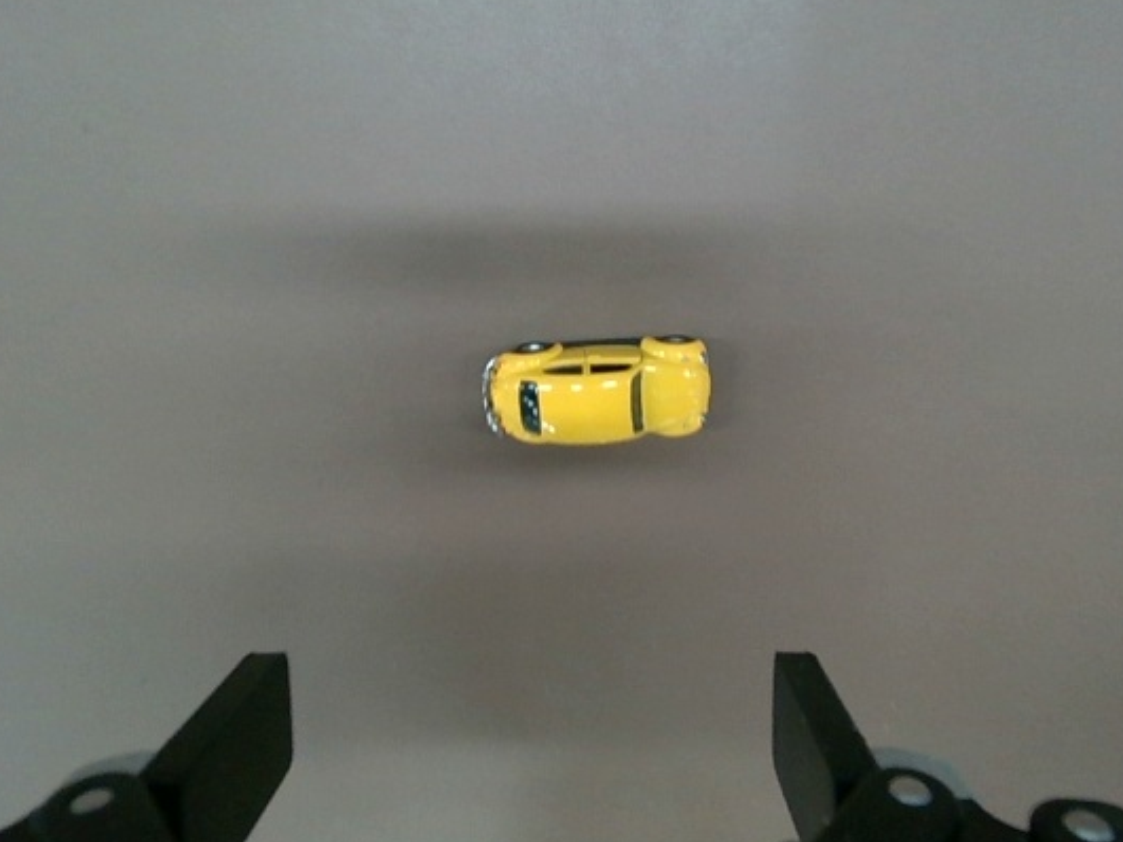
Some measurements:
- Can I get the width of the yellow beetle car?
- Maybe 0.048 m.
- The yellow beetle car: how long?
- It measures roughly 0.109 m.
- what is distance of the yellow beetle car to the camera
- 0.376 m, roughly.
